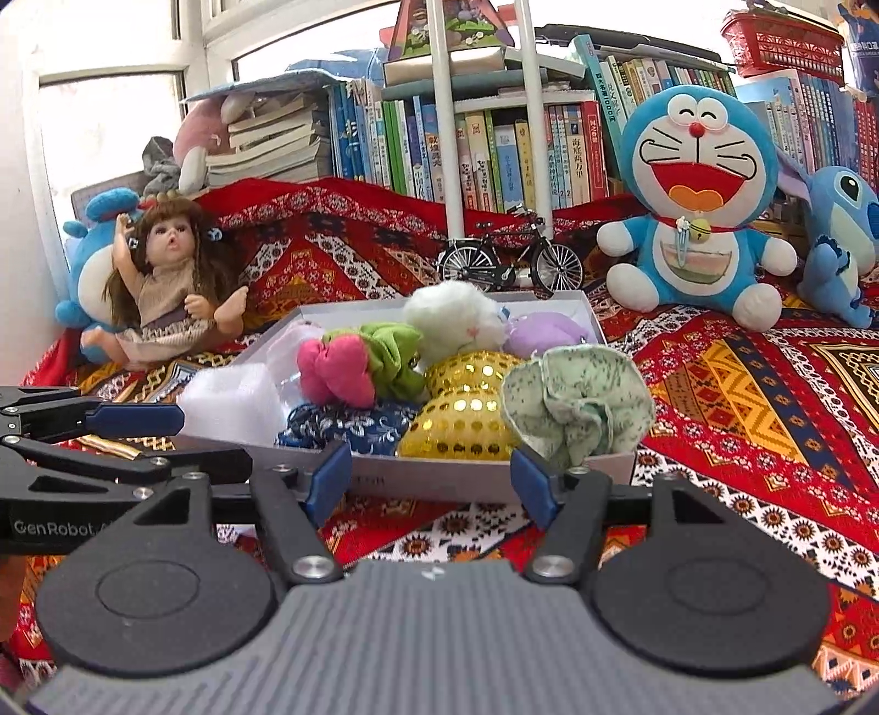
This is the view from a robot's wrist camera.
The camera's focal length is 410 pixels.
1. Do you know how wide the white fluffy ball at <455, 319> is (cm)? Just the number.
6
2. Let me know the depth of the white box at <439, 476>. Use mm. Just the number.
196
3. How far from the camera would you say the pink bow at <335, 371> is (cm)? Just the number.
23
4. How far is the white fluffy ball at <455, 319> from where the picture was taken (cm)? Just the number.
27
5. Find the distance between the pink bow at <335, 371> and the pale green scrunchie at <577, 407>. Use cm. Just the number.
13
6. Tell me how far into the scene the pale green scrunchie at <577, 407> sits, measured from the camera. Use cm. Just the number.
18
